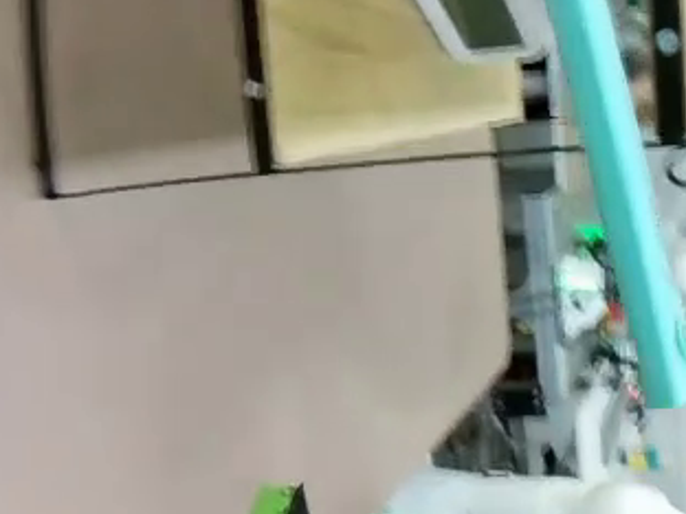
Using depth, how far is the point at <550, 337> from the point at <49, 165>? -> About 182.4 centimeters.
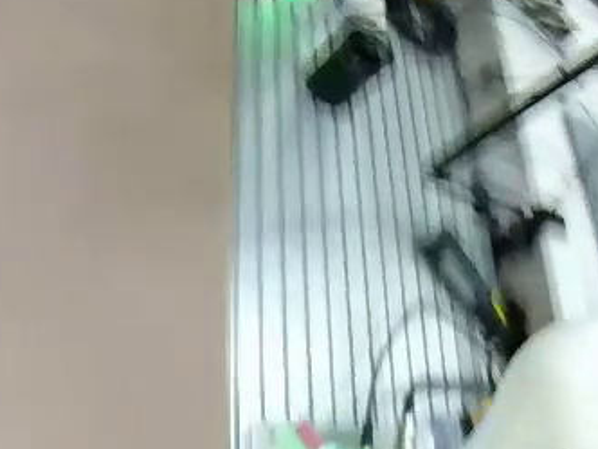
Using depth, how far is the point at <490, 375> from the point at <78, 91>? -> About 63.7 centimeters.
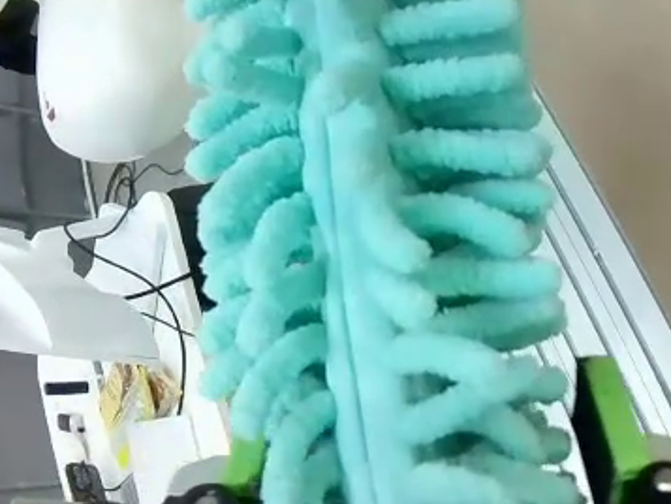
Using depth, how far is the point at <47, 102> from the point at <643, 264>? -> About 40.0 centimeters.
